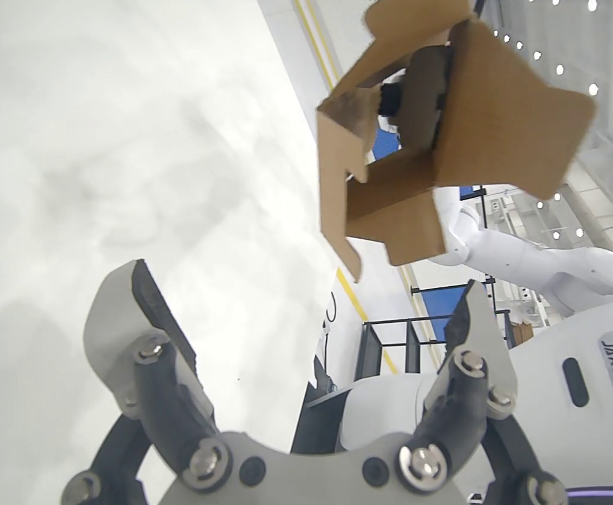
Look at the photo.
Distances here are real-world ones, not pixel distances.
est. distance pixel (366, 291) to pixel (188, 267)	2.427 m
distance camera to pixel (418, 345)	2.277 m
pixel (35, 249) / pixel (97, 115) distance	0.137 m
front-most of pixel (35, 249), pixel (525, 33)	pixel (35, 249)
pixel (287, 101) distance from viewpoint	0.624 m
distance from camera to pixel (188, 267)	0.327 m
